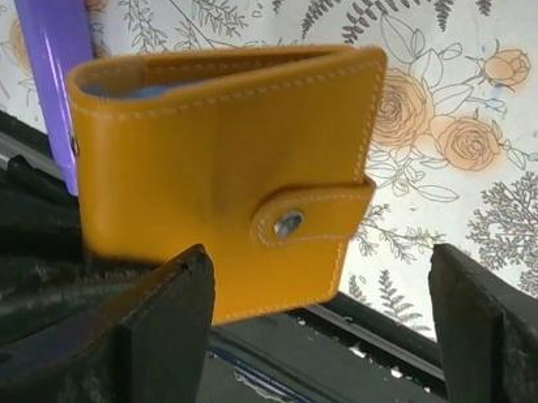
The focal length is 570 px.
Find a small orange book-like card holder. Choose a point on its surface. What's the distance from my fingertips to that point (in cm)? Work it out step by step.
Where the fingertips would meet: at (320, 257), depth ≈ 14.9 cm
Small orange book-like card holder: at (220, 161), depth ≈ 13.9 cm
Ahead = object depth - fingertip depth = 13.9 - 14.9 = -1.0 cm
Right of the fingertips ≈ -2.5 cm
Down from the fingertips ≈ -2.5 cm
Straight-line distance = √(ahead² + right² + down²) = √((-1.0)² + (-2.5)² + (-2.5)²) = 3.7 cm
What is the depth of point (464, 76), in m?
0.26
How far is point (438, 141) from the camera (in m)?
0.27
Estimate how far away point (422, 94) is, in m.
0.27
